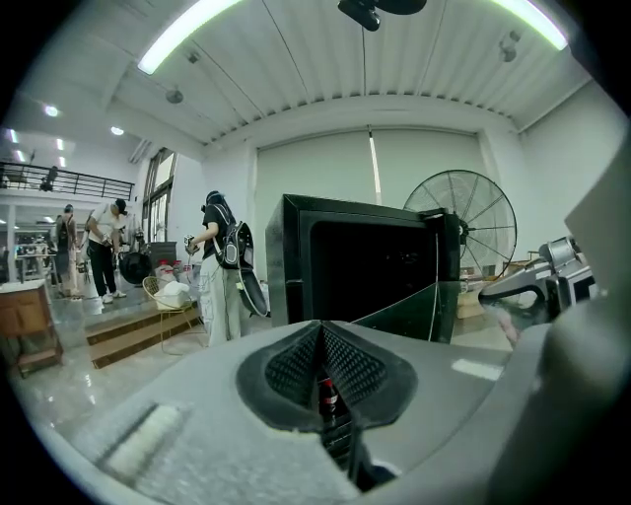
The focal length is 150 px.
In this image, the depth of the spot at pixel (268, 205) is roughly 207.3 cm.
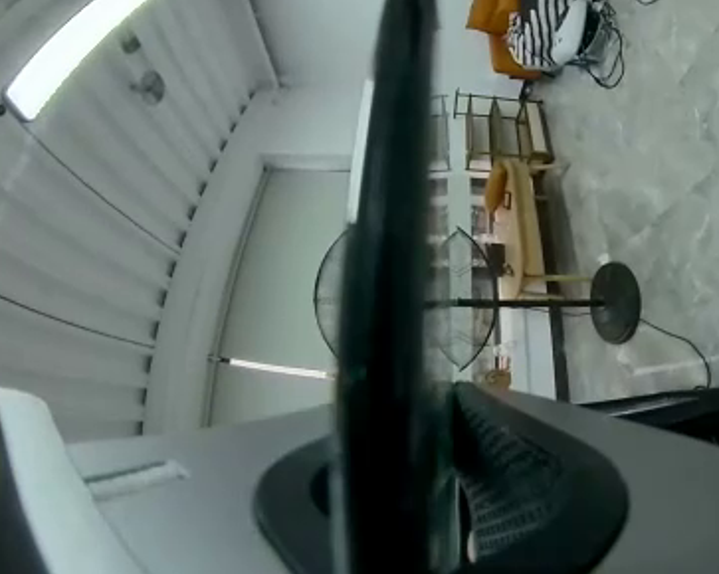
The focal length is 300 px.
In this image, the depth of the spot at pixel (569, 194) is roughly 159.0 cm.
